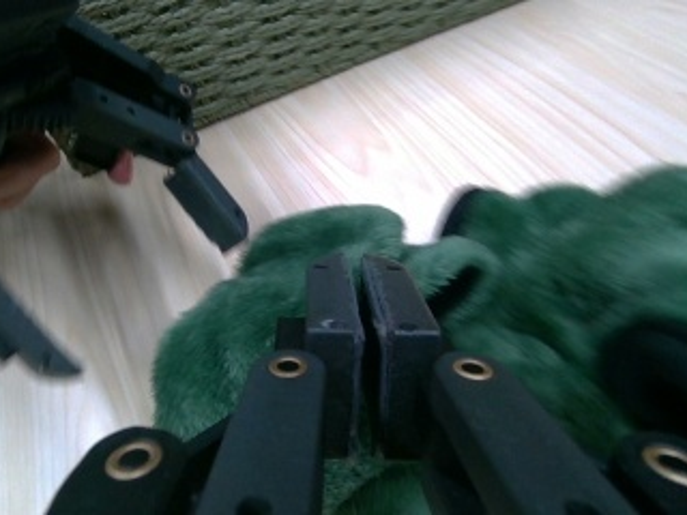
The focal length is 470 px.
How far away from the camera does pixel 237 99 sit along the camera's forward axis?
286 millimetres

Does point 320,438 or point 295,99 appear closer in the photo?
point 320,438

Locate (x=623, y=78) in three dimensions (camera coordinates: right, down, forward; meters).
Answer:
(0.167, -0.108, 0.292)

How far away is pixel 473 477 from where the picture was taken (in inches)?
2.21

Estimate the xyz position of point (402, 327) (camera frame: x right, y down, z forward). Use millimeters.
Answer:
(9, 11, 78)

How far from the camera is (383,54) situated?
0.322 metres

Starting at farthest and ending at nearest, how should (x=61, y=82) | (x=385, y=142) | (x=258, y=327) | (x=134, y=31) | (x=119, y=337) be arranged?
(x=385, y=142) > (x=134, y=31) > (x=119, y=337) > (x=61, y=82) > (x=258, y=327)

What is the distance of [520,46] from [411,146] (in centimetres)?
12.3

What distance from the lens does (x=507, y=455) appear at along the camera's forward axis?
2.11 inches

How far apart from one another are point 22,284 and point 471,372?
0.242 m

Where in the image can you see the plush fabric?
(539, 280)

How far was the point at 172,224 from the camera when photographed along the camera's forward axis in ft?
0.805

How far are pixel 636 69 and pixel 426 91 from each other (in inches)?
4.97

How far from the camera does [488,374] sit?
2.74 inches

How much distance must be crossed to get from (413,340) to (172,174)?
149 millimetres

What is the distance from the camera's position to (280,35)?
0.887ft

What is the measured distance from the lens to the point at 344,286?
0.091 metres

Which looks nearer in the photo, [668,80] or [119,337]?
[119,337]
